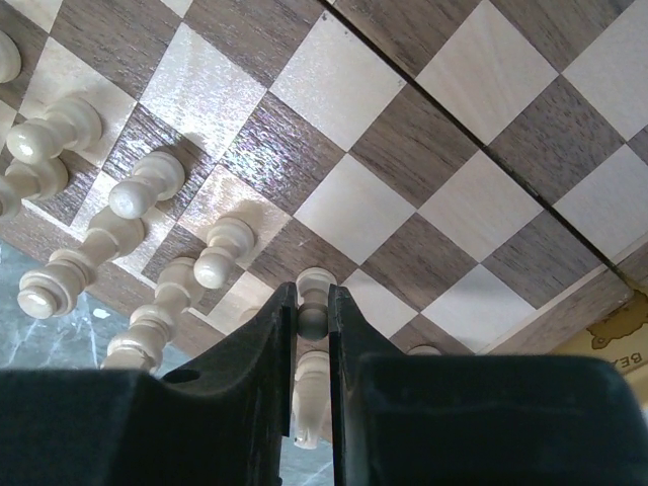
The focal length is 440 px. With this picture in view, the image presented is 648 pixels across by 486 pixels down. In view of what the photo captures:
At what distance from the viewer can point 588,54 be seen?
0.120m

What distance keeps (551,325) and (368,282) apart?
71mm

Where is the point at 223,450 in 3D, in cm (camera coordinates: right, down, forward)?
(-1.3, 2.6, 5.5)

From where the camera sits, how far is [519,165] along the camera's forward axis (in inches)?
5.36

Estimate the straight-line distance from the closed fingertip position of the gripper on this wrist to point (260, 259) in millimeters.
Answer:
28

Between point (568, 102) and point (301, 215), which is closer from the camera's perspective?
point (568, 102)

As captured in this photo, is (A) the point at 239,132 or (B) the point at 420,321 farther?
(B) the point at 420,321

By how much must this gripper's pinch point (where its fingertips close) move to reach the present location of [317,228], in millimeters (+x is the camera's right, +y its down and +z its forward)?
(0, -23, 5)

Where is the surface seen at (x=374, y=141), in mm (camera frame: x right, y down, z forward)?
(16, -32, 138)

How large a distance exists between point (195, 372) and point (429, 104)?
100mm

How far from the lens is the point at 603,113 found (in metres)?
0.126

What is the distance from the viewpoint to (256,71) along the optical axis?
0.431 feet

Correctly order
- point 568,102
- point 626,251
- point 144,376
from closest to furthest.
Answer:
point 144,376, point 568,102, point 626,251

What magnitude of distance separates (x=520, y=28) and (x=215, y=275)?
0.113 meters

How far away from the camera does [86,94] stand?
5.52 inches

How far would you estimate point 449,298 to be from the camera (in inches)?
6.42

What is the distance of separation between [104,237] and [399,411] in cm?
14.2

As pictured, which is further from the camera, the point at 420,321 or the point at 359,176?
the point at 420,321

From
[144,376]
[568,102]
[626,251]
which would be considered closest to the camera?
[144,376]

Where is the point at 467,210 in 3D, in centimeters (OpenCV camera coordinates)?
(4.8, -1.1, 14.5)

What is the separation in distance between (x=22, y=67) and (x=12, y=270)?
0.375ft

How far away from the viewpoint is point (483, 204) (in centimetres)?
14.4

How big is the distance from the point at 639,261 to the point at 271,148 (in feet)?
0.429

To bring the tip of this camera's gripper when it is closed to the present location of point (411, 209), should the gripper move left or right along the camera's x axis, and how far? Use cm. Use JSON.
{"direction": "right", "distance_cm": 3.2}

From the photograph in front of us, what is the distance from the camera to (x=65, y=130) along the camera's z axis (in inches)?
5.18

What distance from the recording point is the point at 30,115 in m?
0.146

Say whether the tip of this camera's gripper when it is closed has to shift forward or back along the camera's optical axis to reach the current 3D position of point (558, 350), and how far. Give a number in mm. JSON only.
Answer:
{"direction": "forward", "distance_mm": 22}
